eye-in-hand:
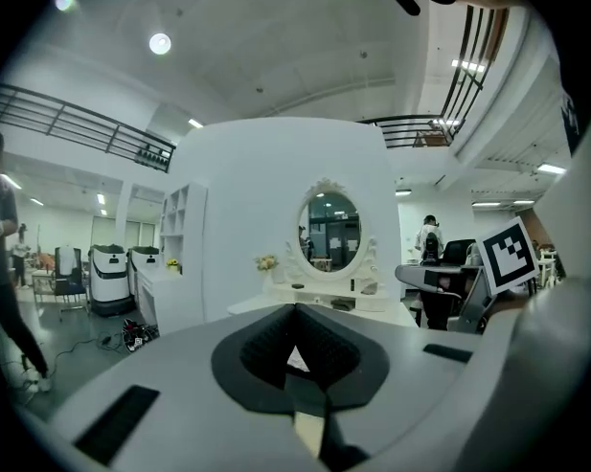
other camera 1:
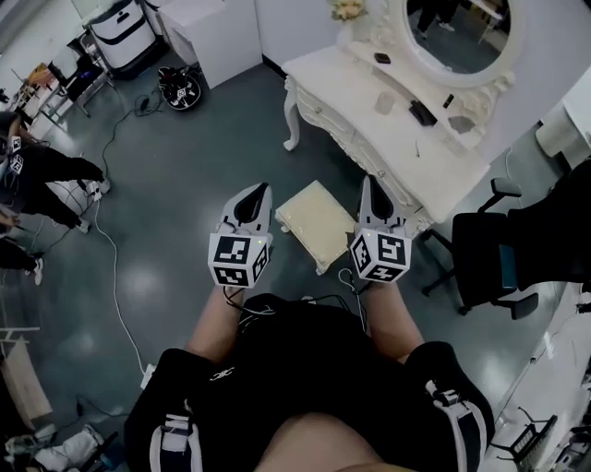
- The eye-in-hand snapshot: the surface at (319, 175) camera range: 1.08 meters
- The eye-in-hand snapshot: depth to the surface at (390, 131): 2.44 meters
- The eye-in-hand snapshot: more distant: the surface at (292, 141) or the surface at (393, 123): The surface at (393, 123)
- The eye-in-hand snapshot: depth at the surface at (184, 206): 1.55 meters
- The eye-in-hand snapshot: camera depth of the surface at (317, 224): 1.09 meters
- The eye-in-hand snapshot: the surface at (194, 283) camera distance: 1.55 meters
